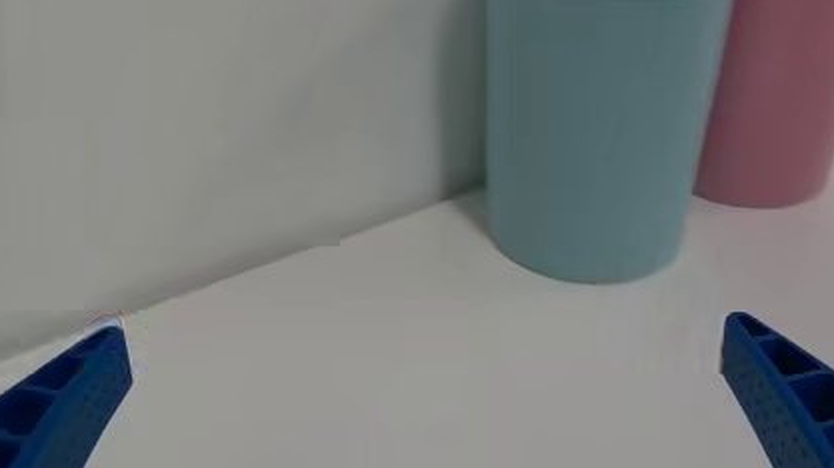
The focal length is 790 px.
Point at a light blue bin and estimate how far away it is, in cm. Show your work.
Position in the image: (605, 59)
Edges: (489, 93), (713, 93)
Apparent size = 713 - 489 = 224 px
True size: about 14.3 cm
Distance = focal length * true size / apparent size = 790 * 14.3 / 224 = 50.4 cm
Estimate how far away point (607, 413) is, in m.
0.45
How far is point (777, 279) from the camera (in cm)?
55.1
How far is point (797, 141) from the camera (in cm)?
58.9
